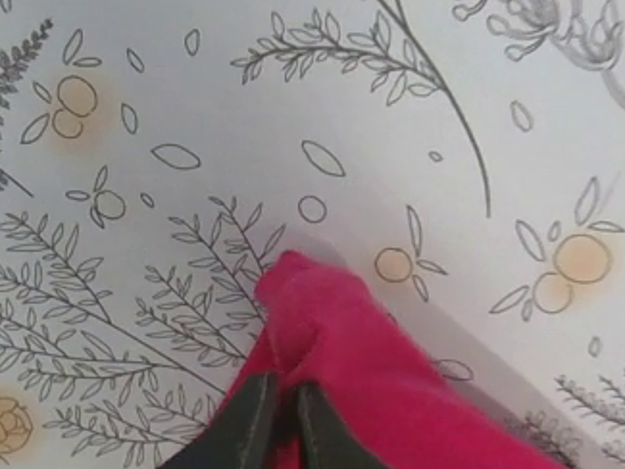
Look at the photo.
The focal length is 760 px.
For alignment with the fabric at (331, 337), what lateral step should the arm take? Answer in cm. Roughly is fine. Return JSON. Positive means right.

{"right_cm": 1}

